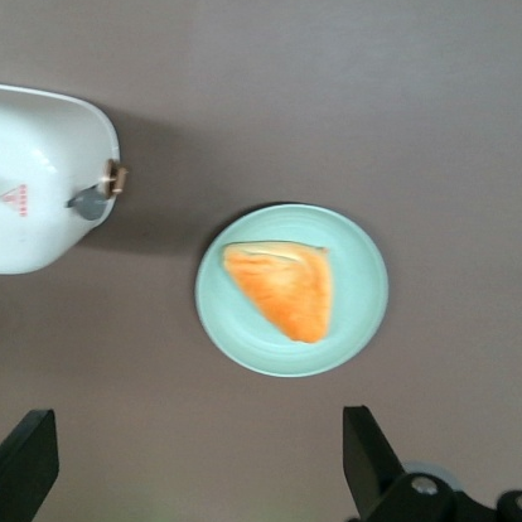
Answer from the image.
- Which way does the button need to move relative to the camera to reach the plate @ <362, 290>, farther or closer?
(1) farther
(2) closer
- (1)
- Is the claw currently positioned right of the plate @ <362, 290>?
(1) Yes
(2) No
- (2)
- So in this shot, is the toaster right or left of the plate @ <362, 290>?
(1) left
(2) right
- (1)
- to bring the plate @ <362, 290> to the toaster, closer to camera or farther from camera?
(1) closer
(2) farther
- (1)
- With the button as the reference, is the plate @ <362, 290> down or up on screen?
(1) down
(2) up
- (1)
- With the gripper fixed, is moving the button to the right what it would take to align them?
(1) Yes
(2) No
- (1)
